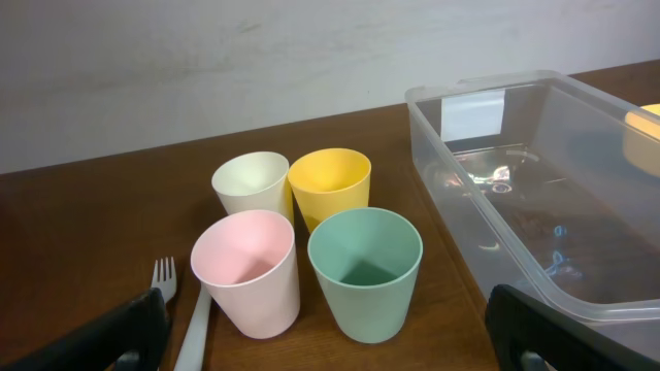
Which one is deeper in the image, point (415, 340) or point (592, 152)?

point (592, 152)

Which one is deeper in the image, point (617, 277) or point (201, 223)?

point (201, 223)

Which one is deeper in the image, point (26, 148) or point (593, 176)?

point (26, 148)

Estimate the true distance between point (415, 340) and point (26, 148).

roughly 69.4 centimetres

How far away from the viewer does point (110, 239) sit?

roughly 40.0 centimetres

